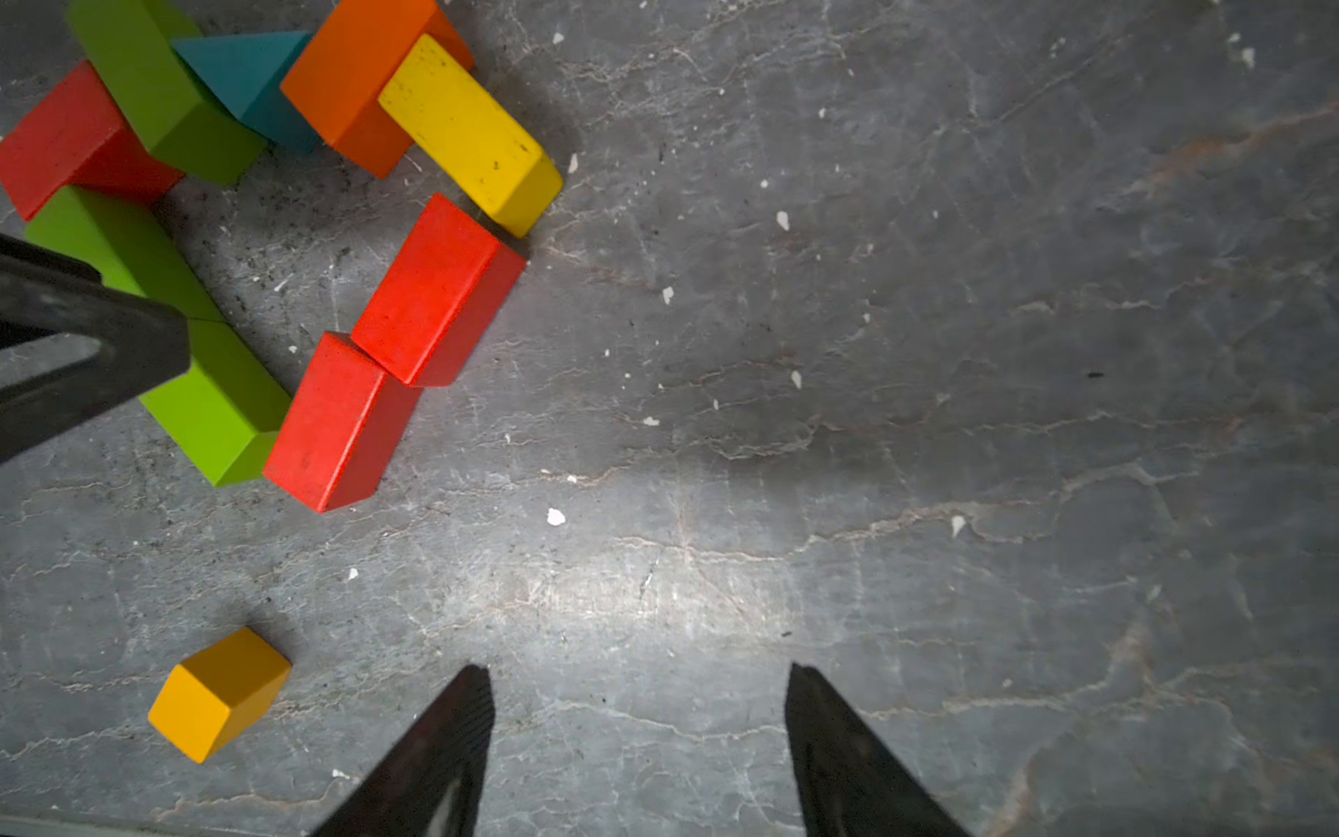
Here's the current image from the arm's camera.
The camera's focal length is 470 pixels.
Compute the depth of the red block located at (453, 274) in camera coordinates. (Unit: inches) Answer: 6.6 inches
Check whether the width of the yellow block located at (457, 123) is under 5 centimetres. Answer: yes
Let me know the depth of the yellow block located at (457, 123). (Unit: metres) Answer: 0.163 metres
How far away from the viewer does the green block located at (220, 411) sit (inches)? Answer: 7.2 inches
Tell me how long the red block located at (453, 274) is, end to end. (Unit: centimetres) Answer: 5.9 centimetres
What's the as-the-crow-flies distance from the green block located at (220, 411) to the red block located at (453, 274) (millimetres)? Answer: 108 millimetres
